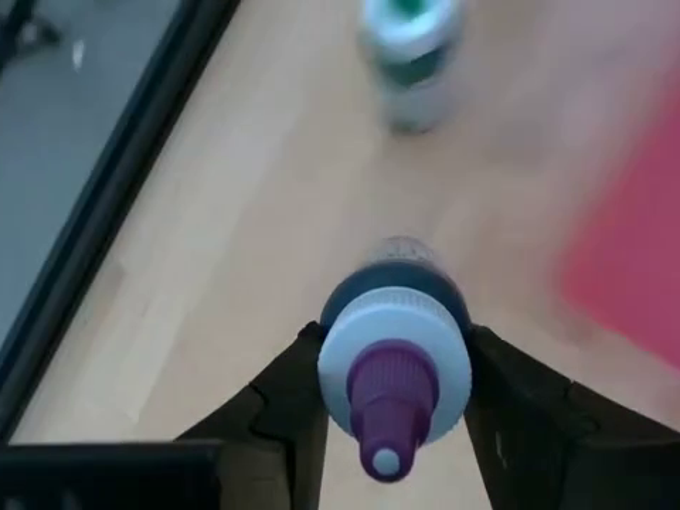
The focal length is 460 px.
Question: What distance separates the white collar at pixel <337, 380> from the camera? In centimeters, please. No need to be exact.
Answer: approximately 8 centimeters

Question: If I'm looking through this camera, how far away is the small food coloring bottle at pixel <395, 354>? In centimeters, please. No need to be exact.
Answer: approximately 8 centimeters

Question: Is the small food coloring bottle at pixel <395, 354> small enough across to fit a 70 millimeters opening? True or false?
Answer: true

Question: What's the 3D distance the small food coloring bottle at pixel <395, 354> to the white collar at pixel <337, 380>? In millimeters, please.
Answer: approximately 13 millimeters

